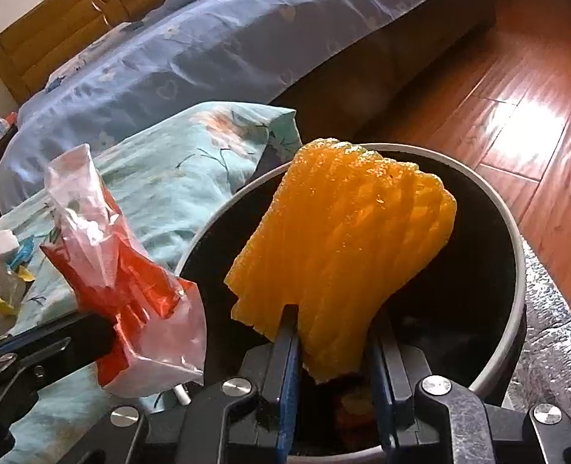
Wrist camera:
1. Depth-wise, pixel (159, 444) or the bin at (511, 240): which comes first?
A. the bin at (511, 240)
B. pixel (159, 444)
B
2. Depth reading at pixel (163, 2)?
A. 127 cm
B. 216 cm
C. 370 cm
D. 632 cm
B
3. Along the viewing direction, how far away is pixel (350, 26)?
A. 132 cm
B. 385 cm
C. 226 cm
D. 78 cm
D
